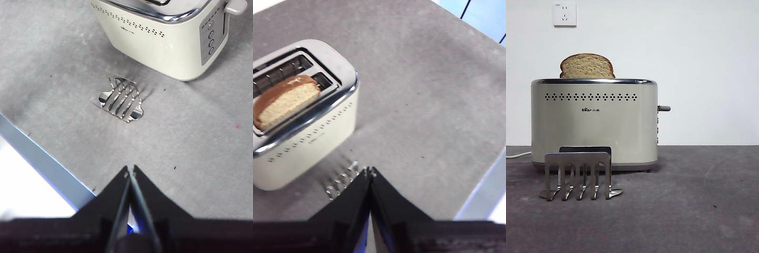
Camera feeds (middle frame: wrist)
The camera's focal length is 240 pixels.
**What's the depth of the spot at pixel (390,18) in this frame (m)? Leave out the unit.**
0.81

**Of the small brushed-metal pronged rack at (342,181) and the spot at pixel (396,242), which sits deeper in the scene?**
small brushed-metal pronged rack at (342,181)

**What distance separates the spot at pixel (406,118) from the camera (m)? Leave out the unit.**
0.61

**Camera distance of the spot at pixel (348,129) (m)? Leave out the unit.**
0.52

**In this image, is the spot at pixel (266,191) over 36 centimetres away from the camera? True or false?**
True.

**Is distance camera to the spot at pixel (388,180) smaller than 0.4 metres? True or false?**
False.

